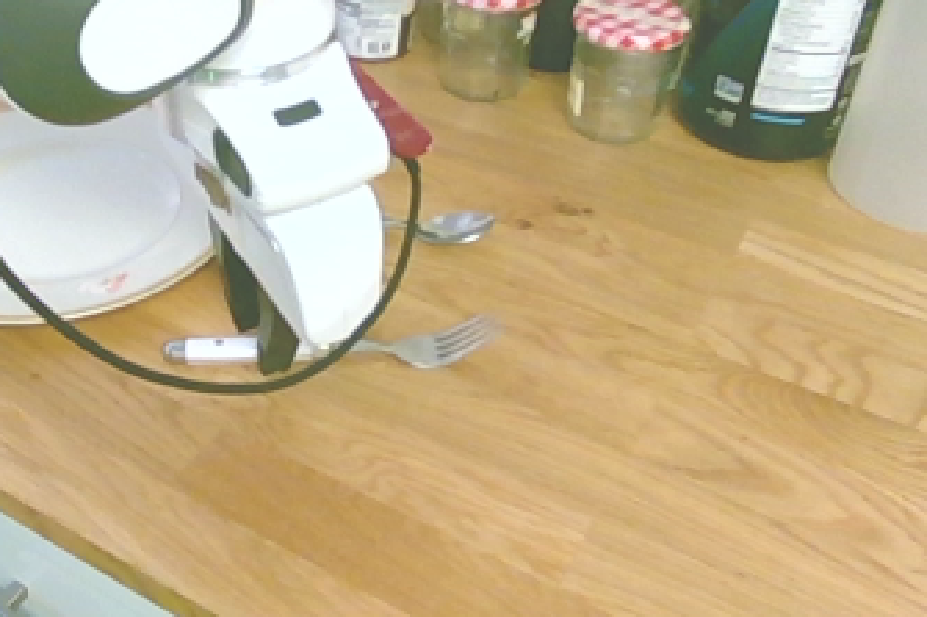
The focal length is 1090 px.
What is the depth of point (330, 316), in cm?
49.0
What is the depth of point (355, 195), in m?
0.476
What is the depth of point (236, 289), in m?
0.625
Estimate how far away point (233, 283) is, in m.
0.621
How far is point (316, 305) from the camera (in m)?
0.482
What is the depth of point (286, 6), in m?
0.454
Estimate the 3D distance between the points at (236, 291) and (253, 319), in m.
0.027
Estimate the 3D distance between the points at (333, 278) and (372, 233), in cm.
2.6
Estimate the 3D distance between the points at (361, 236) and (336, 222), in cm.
1.4
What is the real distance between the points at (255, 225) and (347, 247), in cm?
6.0
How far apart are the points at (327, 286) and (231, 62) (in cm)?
10.5
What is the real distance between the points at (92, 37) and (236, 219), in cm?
18.4
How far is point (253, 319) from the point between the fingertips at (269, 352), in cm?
2.3
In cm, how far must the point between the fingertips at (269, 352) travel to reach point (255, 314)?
2.5
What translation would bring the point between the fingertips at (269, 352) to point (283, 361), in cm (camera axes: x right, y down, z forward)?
0.9, 0.1, -4.1
